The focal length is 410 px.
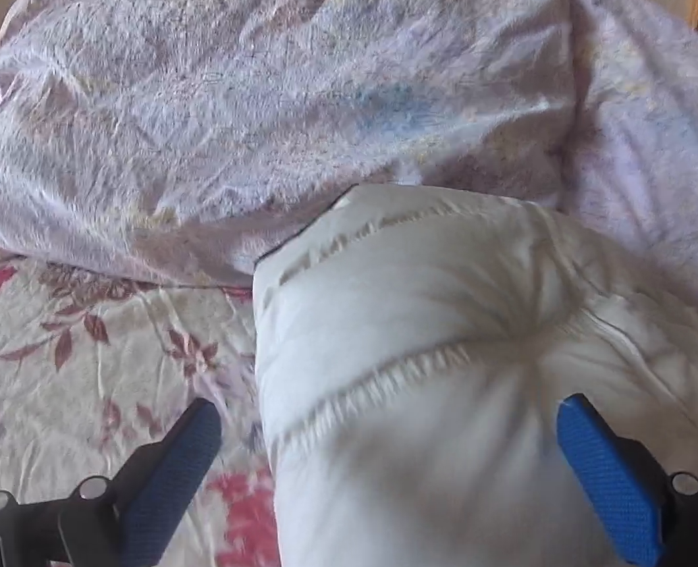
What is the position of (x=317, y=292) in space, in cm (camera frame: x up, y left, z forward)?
(-0.3, 1.2, 15.5)

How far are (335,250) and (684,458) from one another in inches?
5.92

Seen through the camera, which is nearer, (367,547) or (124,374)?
(367,547)

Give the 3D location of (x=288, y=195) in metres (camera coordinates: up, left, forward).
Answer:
(0.059, 0.041, 0.264)

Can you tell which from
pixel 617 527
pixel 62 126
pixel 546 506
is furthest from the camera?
pixel 62 126

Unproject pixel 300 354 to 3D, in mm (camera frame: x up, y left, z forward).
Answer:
(-25, 18, 143)

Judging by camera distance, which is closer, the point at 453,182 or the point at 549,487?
the point at 549,487

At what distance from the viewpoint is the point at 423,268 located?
144mm

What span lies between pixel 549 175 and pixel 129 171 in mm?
335

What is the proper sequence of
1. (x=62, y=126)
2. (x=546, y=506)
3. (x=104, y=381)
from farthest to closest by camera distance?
1. (x=62, y=126)
2. (x=104, y=381)
3. (x=546, y=506)

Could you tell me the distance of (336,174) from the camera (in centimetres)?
25.8

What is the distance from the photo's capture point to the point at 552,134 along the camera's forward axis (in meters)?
0.281

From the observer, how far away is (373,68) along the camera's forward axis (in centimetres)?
25.6

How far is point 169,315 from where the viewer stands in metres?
0.280

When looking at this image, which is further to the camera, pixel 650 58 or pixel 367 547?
pixel 650 58

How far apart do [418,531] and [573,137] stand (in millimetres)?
334

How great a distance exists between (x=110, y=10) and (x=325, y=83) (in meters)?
0.223

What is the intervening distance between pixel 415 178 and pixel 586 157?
170mm

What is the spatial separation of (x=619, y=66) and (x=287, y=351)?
1.123 feet

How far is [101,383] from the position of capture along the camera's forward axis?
226mm

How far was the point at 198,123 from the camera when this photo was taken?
27.7cm

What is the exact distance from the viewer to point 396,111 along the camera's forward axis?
0.267m

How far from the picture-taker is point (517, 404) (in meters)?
0.107
